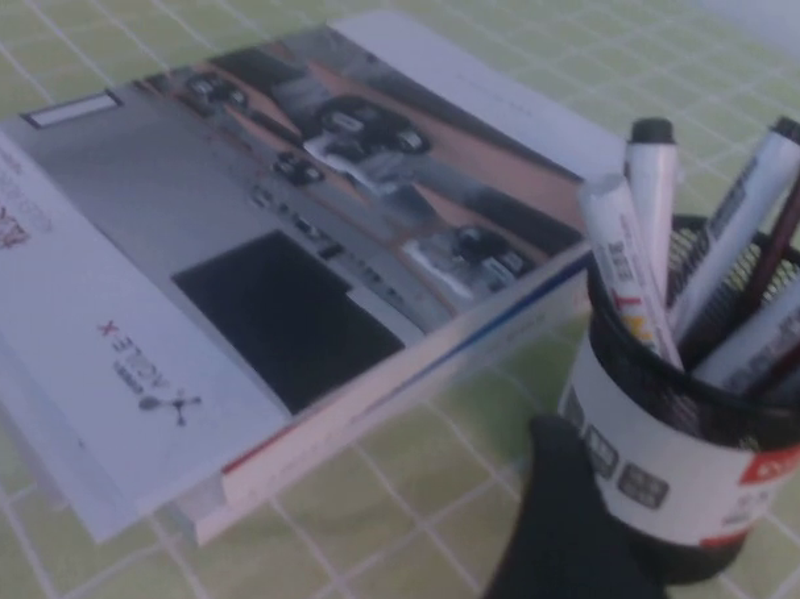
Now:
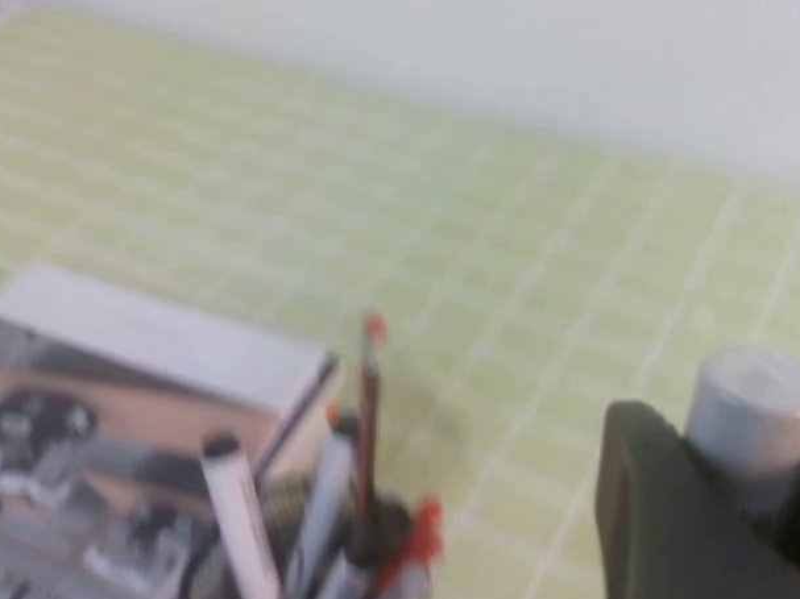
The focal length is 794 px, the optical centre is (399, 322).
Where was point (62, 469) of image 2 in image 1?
[391, 171]
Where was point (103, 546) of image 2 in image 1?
[425, 246]
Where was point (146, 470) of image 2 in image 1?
[477, 201]
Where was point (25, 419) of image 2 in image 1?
[358, 123]
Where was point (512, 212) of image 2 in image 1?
out of view
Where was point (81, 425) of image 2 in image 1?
[414, 145]
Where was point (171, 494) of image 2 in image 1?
[504, 230]
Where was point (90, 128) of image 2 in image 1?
out of view
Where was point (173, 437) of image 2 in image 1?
[510, 186]
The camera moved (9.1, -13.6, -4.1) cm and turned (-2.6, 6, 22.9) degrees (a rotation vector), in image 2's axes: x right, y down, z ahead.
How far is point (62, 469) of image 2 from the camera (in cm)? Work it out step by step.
Match in image 1: (391, 171)
Lens distortion: small
Corrected for the turn = (391, 171) rotated by (2.6, -6, -22.9) degrees = (242, 164)
Parallax in y = 164 - 469 = -305 px
Pixels from centre = 164 - 322 = -158 px
Depth = (focal length * move down - pixels from centre * move ahead) / parallax = (794 * (-13.6) - (-158) * (-4.1)) / (-305) = (-10798.4 - 647.8) / (-305) = -11446.2 / (-305) = 37.5 cm
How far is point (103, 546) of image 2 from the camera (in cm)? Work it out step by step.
Match in image 1: (425, 246)
Lens distortion: small
Corrected for the turn = (425, 246) rotated by (2.6, -6, -22.9) degrees = (305, 222)
Parallax in y = 222 - 546 = -324 px
Pixels from centre = 222 - 322 = -100 px
Depth = (focal length * move down - pixels from centre * move ahead) / parallax = (794 * (-13.6) - (-100) * (-4.1)) / (-324) = (-10798.4 - 410) / (-324) = -11208.4 / (-324) = 34.6 cm
